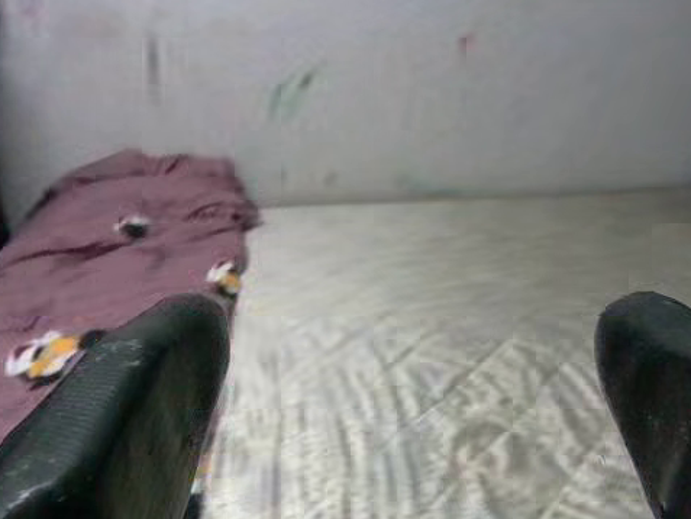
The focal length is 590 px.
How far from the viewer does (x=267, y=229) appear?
4.226 ft

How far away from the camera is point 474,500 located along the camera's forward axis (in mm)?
559

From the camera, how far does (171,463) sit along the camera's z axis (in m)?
0.079

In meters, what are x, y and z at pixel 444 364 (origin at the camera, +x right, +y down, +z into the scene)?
(0.132, 0.142, 0.782)

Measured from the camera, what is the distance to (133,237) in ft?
3.752

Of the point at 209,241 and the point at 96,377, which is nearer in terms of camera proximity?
the point at 96,377

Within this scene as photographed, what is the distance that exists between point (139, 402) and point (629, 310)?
0.236 ft

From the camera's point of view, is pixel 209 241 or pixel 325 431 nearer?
pixel 325 431

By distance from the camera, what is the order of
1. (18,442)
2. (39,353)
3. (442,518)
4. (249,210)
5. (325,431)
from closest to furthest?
(18,442) < (442,518) < (325,431) < (39,353) < (249,210)

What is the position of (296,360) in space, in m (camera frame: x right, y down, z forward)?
(-0.067, 0.139, 0.808)

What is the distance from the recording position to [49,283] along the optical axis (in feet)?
3.292

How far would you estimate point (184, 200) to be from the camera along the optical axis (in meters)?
1.256

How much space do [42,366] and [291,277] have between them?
0.419 m

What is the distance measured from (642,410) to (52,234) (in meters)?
1.198

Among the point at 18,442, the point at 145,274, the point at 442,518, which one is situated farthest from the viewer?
the point at 145,274

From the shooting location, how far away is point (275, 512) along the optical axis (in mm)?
558

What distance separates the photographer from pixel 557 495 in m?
0.560

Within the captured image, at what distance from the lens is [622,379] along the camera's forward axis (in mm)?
89

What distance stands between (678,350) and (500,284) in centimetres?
95.5

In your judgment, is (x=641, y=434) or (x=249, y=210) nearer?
(x=641, y=434)

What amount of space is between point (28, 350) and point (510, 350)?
2.189 feet

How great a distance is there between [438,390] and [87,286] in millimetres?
612

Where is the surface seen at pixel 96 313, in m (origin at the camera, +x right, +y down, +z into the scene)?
(-0.375, 0.083, 0.907)
